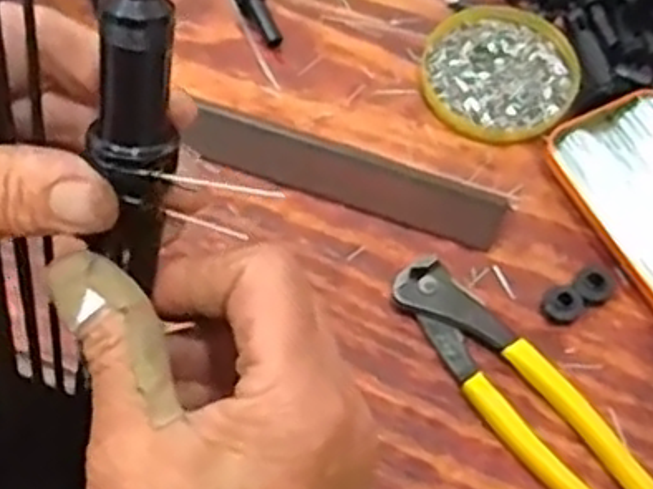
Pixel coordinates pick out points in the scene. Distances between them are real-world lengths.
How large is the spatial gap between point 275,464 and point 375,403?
211 mm

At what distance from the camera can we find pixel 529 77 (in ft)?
1.763

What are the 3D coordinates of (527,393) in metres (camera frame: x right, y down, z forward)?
(0.096, 0.071, 0.453)

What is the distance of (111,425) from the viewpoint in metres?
0.245

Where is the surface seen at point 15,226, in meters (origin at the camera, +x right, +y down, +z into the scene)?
(-0.083, -0.005, 0.253)

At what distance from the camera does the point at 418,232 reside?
491 millimetres

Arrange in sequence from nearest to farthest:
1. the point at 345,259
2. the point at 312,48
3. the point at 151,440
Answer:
1. the point at 151,440
2. the point at 345,259
3. the point at 312,48

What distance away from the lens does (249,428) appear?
239 mm

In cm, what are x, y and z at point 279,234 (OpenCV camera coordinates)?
(-2.5, -0.5, 49.0)

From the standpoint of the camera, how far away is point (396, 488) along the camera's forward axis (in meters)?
0.423

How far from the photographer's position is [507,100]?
531 mm

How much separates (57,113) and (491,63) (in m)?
0.325

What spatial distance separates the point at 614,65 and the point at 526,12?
59mm

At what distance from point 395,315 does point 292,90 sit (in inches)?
5.68

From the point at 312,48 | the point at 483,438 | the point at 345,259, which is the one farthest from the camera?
the point at 312,48

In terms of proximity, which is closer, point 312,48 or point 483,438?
point 483,438

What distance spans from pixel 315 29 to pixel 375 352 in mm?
204

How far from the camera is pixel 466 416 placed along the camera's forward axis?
444 mm

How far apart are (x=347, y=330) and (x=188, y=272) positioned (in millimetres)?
204

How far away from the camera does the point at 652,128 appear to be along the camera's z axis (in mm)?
510

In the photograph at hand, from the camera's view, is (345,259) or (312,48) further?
(312,48)

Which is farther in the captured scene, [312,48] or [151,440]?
[312,48]

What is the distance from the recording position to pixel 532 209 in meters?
0.502
